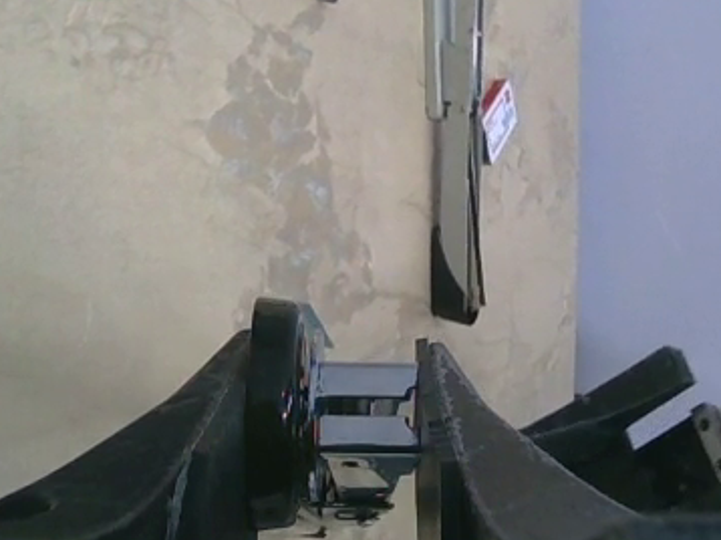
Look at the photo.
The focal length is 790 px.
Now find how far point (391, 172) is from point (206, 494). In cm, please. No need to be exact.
40 cm
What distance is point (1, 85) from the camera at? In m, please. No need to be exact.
0.24 m
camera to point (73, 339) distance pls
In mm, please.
275 mm
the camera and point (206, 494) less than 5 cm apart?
no
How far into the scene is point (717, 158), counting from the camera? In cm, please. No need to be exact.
82 cm
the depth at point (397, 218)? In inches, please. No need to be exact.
19 in
